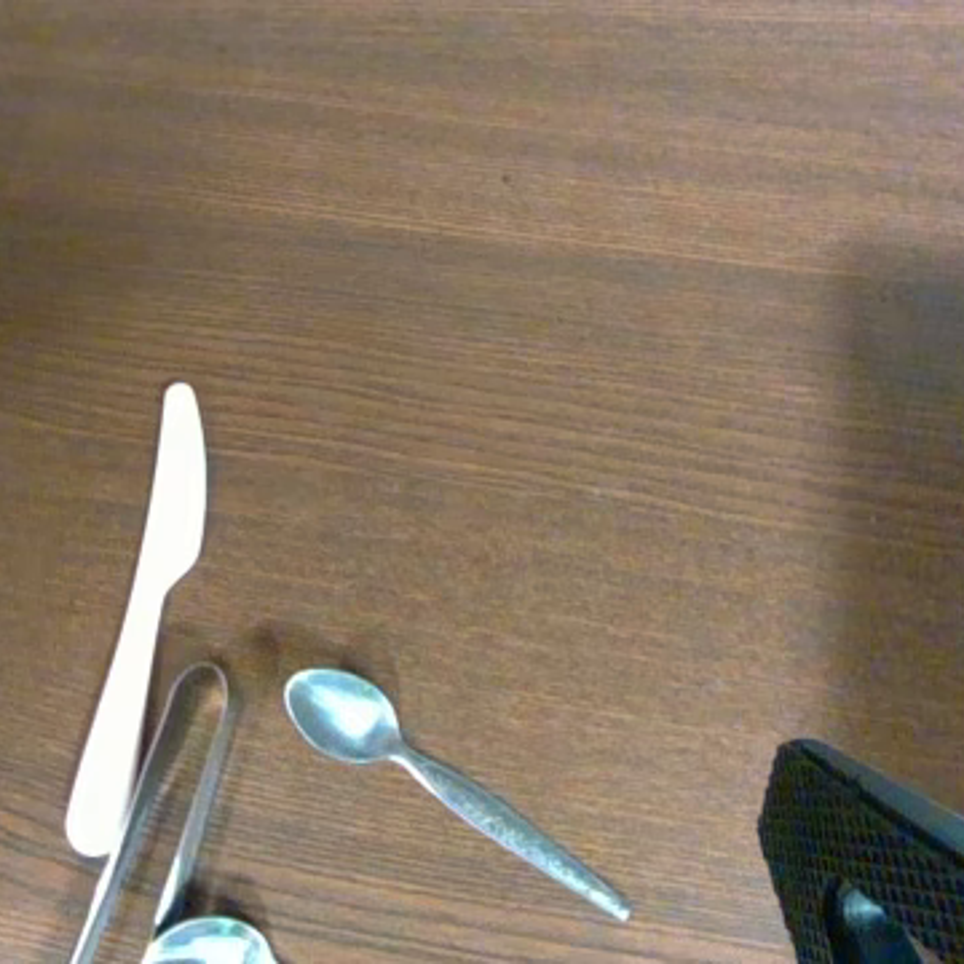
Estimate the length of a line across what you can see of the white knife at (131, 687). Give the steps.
Physical size ≈ 17.1 cm
Edges: (92, 854), (198, 406)
Size in pixels = √((198 - 92)² + (854 - 406)²) = 460 px
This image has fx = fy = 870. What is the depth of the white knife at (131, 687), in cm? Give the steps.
Depth = focal length · physical size / size in pixels = 870 · 17.1 / 460 = 32.3 cm
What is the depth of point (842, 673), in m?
0.295
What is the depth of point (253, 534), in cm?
33.6
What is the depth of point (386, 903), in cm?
29.2
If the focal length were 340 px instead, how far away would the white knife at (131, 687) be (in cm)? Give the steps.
Depth = focal length · physical size / size in pixels = 340 · 17.1 / 460 = 12.6 cm
